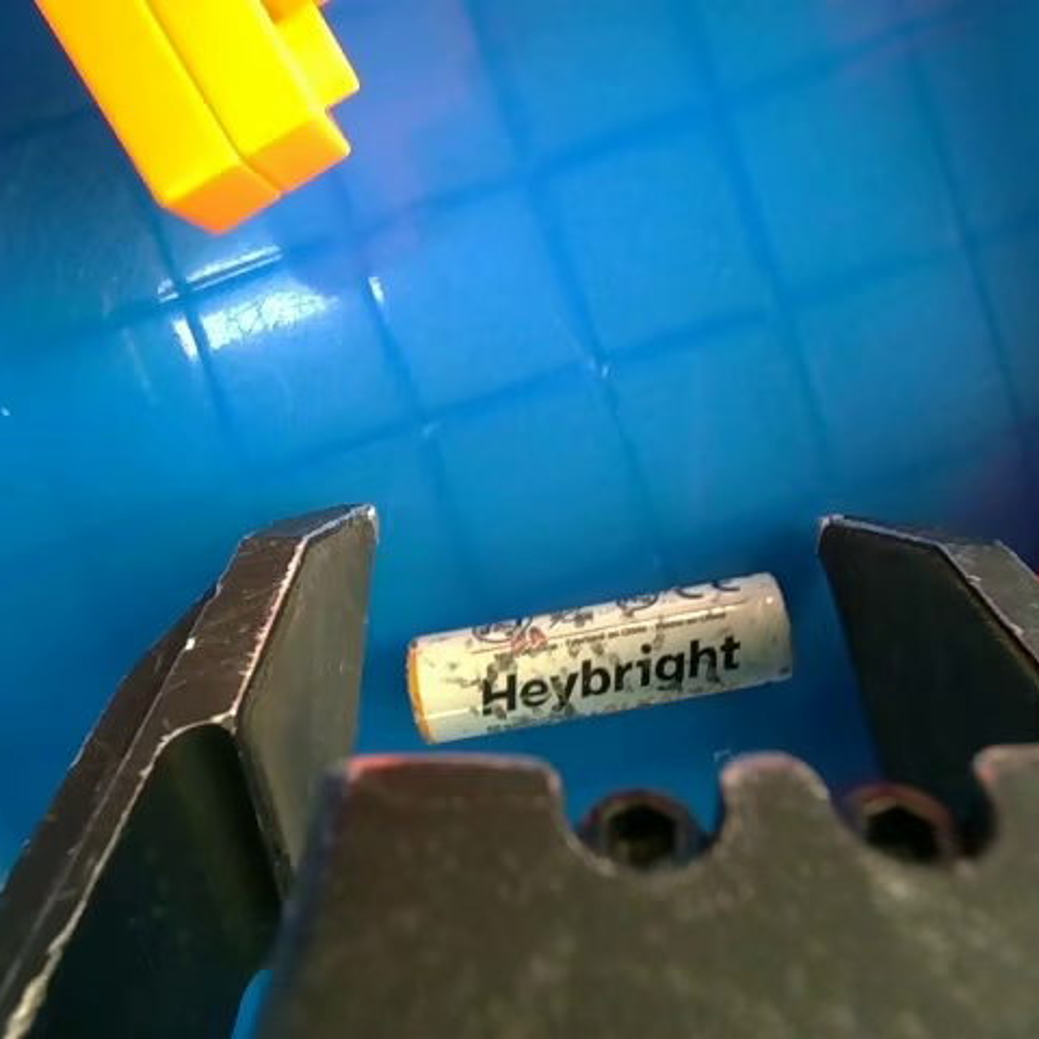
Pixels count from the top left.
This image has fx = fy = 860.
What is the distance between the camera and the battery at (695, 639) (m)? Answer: ~0.102 metres
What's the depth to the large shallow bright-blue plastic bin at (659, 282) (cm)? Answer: ~10.6 centimetres
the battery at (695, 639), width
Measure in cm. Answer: ~1.2 centimetres
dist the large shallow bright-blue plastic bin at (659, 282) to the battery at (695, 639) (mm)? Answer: ~44 millimetres
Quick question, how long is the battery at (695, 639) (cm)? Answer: ~4.6 centimetres
